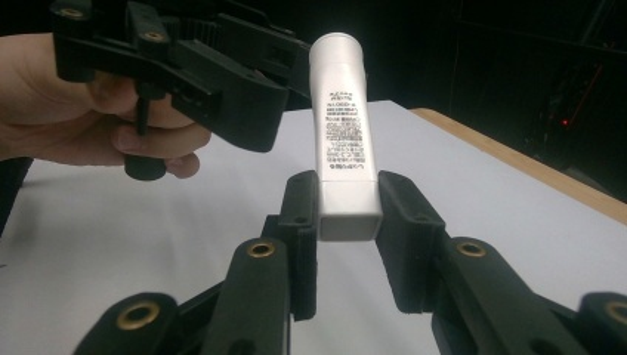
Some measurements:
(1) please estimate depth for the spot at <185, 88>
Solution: 10.3 centimeters
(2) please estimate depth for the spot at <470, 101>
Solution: 135.2 centimeters
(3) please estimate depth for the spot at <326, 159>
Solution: 8.9 centimeters
